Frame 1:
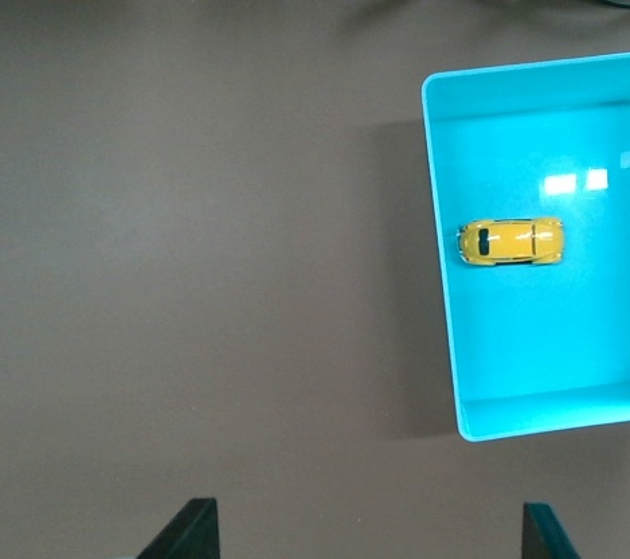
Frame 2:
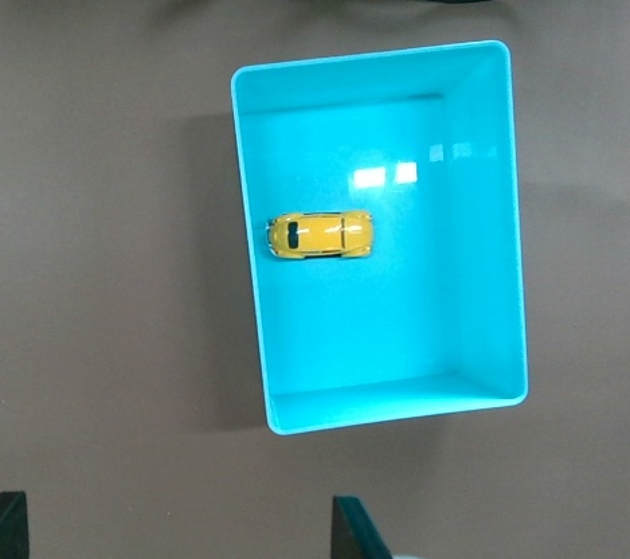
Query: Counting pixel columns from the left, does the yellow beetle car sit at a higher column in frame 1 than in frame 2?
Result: yes
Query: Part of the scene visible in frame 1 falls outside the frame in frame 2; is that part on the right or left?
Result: left
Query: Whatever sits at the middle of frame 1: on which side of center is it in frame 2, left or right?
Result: left
